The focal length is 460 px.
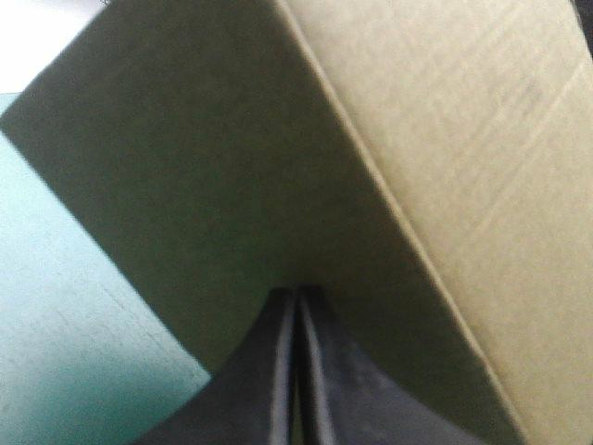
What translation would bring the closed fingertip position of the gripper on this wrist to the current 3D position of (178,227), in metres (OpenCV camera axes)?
(-0.033, -0.024, 0.007)

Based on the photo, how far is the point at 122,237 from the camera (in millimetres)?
138

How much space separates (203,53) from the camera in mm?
98

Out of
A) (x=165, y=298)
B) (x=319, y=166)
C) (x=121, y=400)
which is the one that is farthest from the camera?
(x=121, y=400)

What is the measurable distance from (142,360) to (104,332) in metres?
0.037

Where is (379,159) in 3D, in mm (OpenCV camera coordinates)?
(19, -9, 99)

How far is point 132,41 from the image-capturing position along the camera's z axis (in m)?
0.103

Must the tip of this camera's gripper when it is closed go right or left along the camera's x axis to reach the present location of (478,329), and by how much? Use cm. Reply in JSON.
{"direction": "right", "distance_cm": 4.4}

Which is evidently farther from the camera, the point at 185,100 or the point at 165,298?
the point at 165,298

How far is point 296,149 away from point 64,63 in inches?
2.45

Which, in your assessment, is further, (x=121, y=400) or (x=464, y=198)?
(x=121, y=400)

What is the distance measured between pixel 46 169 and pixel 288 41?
0.087 meters

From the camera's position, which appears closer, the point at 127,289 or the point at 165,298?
the point at 165,298

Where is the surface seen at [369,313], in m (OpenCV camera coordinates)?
(0.020, 0.029, 0.117)

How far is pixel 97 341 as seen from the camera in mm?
351

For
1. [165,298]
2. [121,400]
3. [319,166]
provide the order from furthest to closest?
[121,400], [165,298], [319,166]

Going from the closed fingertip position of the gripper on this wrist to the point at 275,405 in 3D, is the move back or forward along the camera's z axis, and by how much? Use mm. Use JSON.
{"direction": "back", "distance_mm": 52}

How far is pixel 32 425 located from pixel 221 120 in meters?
0.278

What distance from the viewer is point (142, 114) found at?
11.2cm

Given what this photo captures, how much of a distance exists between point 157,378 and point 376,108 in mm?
324

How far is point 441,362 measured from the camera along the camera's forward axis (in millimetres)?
116

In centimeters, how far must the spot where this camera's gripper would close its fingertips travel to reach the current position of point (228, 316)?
2.8

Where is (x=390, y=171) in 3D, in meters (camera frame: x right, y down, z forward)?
(0.022, -0.006, 0.101)

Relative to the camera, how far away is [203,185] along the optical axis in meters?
0.116

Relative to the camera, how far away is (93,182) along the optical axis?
0.428 ft

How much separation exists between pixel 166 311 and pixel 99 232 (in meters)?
0.033

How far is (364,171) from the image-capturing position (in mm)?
98
